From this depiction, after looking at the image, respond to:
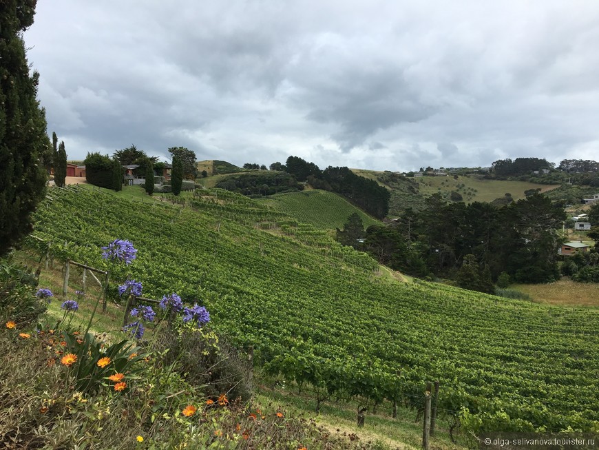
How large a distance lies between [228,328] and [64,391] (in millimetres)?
10057

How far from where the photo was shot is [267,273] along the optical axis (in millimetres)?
27953

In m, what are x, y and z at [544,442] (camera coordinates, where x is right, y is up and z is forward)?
(5.17, -4.57, 7.04)

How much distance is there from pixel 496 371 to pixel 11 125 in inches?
718

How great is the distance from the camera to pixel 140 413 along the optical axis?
9.46ft

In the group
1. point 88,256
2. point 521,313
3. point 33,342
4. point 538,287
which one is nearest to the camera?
point 33,342

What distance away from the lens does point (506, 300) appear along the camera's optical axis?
40.8m

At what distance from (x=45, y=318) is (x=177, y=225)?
100.0 feet

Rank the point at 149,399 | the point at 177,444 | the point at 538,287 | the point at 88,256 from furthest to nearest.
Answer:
the point at 538,287 > the point at 88,256 > the point at 149,399 > the point at 177,444

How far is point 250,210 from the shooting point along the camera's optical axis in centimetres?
5300

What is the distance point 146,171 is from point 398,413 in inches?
2002

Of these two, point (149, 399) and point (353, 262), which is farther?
point (353, 262)

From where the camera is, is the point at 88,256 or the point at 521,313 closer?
the point at 88,256

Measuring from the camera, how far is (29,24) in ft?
19.9

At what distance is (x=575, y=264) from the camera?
181 ft

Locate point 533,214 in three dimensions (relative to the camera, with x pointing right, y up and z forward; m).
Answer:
(40.22, 1.78, 57.53)

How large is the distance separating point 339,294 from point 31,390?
83.0 feet

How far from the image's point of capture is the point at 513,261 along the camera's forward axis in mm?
57312

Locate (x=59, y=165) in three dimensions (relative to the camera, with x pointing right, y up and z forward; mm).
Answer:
(-24733, 6174, 34469)

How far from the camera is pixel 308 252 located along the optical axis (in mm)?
42531

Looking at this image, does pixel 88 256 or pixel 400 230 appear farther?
pixel 400 230

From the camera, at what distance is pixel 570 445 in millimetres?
6781

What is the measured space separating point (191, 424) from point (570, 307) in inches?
2020
